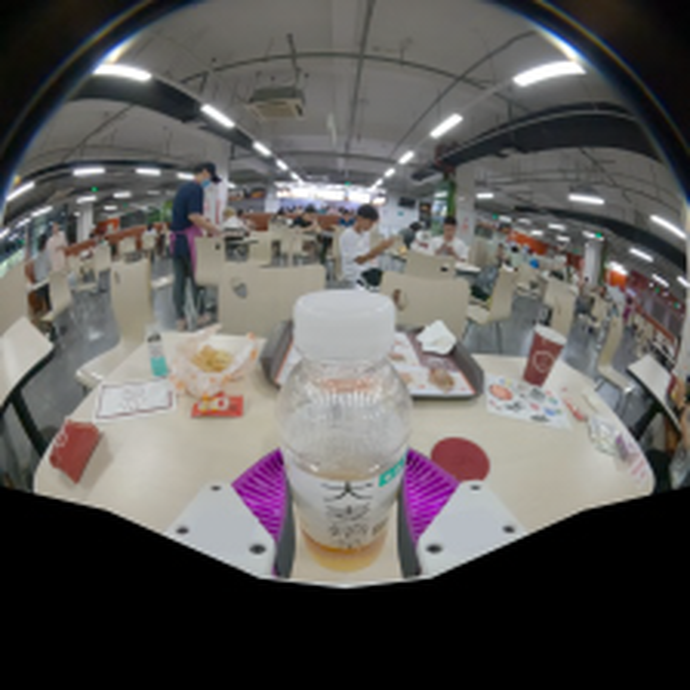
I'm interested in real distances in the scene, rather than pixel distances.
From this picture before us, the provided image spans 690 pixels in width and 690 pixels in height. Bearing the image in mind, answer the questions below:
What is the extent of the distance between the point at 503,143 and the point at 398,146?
3136 mm

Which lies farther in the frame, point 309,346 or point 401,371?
point 401,371

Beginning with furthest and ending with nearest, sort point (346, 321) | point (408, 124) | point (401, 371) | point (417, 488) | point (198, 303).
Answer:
1. point (408, 124)
2. point (198, 303)
3. point (401, 371)
4. point (417, 488)
5. point (346, 321)

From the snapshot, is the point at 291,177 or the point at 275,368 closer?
the point at 275,368

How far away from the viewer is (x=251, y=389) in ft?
1.411

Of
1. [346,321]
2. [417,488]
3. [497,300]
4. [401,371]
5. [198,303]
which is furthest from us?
[198,303]

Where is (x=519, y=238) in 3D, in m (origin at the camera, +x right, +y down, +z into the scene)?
(5.075, -3.082, 6.208)

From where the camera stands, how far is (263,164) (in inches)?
246.38

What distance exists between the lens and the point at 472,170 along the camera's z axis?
5.309m

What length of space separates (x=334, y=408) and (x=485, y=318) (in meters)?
2.147

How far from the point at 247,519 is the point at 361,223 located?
261.3cm

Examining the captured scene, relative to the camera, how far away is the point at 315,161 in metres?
6.595

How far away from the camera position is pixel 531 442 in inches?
13.64

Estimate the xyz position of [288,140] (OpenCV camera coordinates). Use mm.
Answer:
(-1407, -4998, 5061)

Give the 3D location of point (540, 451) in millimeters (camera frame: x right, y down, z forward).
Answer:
(319, 175, 324)

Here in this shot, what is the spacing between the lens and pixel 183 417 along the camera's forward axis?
34.3cm

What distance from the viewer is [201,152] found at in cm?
497.2

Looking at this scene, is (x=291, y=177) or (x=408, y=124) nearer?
(x=408, y=124)

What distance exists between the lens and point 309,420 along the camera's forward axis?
0.090 meters

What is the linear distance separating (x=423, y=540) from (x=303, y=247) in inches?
178.96

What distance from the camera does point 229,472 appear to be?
0.274 metres

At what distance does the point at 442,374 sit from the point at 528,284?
514.9 cm

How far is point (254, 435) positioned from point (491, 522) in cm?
32.9
